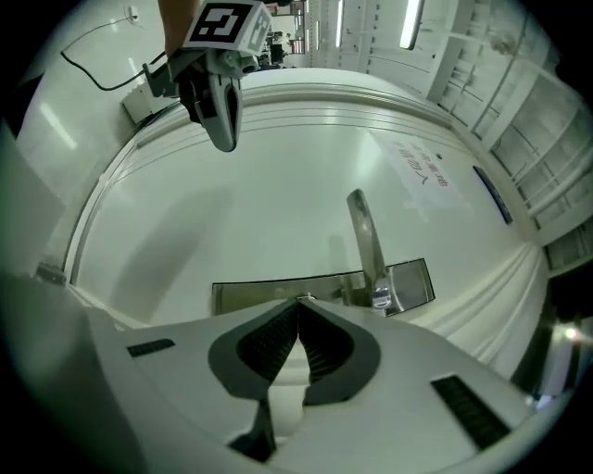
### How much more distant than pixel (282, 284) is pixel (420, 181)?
Around 8.9 cm

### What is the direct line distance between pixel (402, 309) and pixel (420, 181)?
Around 30.2 cm

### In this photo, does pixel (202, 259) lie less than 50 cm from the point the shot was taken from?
Yep

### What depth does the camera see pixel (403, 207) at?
Around 23.7 cm

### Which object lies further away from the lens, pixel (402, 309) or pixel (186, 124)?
Pixel (186, 124)

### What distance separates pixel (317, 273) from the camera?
Around 19.2 cm

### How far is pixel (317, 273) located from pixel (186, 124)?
Around 86.3 cm

